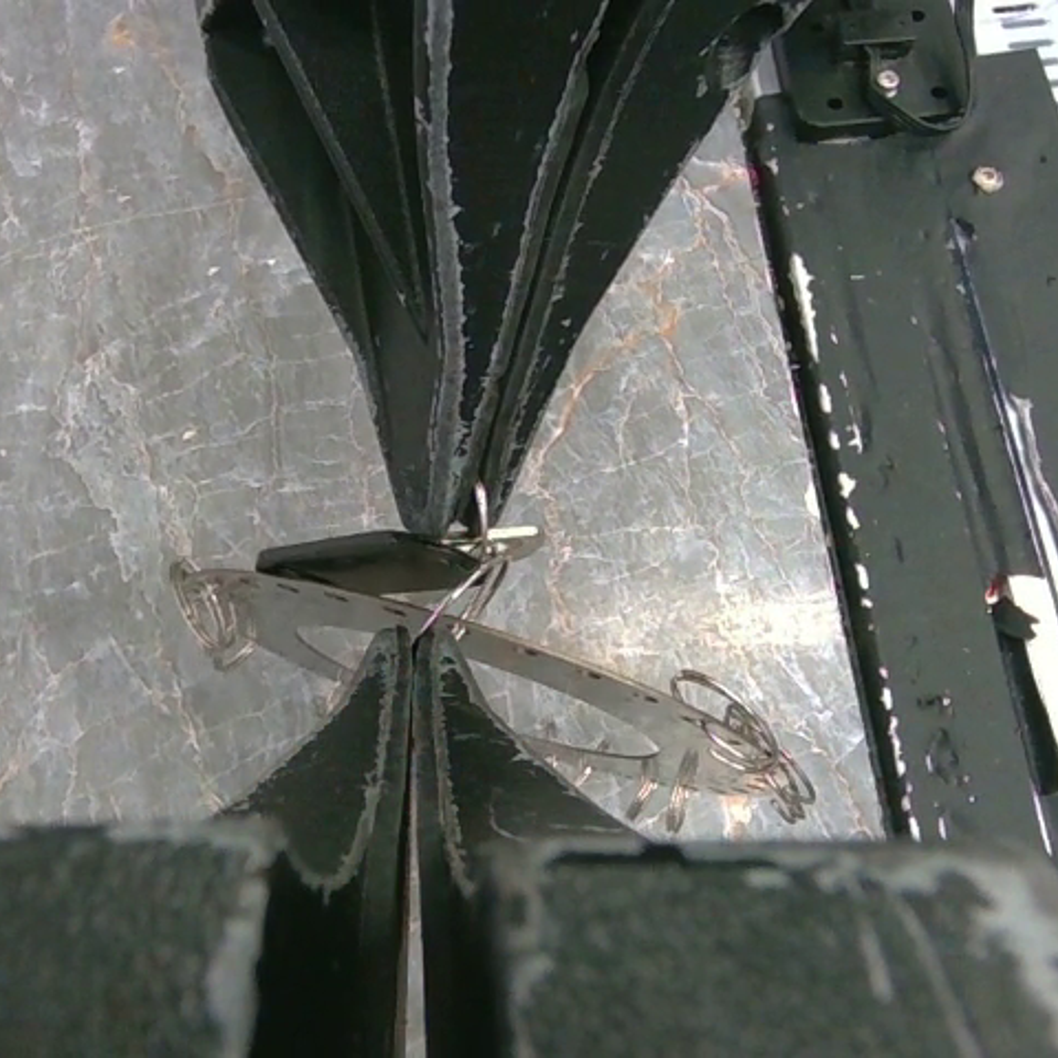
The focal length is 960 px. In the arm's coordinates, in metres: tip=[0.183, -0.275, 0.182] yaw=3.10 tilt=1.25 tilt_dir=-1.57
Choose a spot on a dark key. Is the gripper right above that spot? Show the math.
Dark key: pixel (360, 563)
Going straight down, the gripper lands at: (494, 774)
Gap right in the picture ≈ -0.011 m
Gap up in the picture ≈ 0.018 m
Picture right, in the arm's axes = (cos(yaw), sin(yaw)) = (cos(3.10), sin(3.10)) = (-0.999, 0.042)
Picture up, in the arm's axes = (-sin(yaw), cos(yaw)) = (-0.042, -0.999)
Move = gap right · picture right + gap up · picture up = -0.011 · (-0.999, 0.042) + 0.018 · (-0.042, -0.999) = (0.010, -0.018) m
Target = tip + move = (0.183, -0.275) + (0.010, -0.018) = (0.193, -0.293) m
Length of the move = √(0.010² + (-0.018)²) = 0.021 m
Lined up (within 0.02 m)? 0.021 ≥ 0.02, so no
